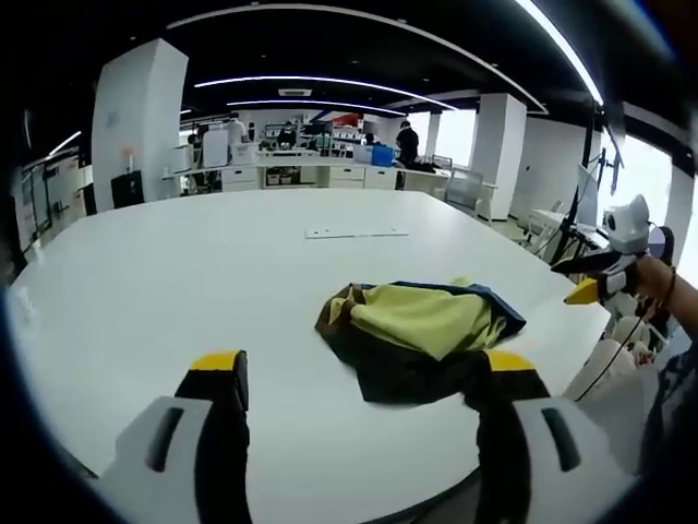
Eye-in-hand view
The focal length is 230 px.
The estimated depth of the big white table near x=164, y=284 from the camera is 33.1 cm.
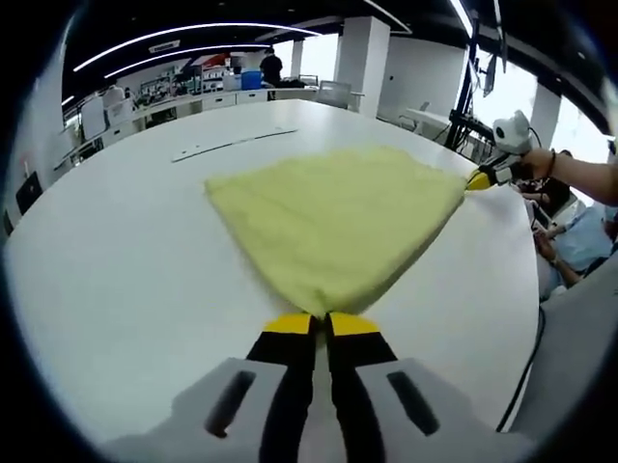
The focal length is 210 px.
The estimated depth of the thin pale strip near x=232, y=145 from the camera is 35.5 cm.
